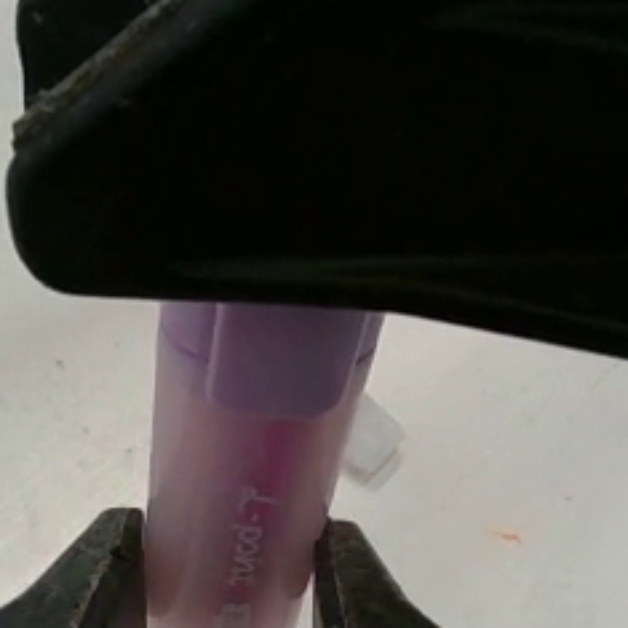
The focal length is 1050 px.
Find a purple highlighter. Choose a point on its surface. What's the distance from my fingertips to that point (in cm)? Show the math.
Where the fingertips would meet: pixel (233, 539), depth ≈ 14.9 cm
Purple highlighter: pixel (257, 383), depth ≈ 11.1 cm
Ahead = object depth - fingertip depth = 11.1 - 14.9 = -3.8 cm
Right of the fingertips ≈ 0.4 cm
Down from the fingertips ≈ -2.1 cm
Distance = √(ahead² + right² + down²) = √((-3.8)² + 0.4² + (-2.1)²) = 4.4 cm
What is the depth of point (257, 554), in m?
0.131
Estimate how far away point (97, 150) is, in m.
0.081
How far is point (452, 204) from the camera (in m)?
0.084
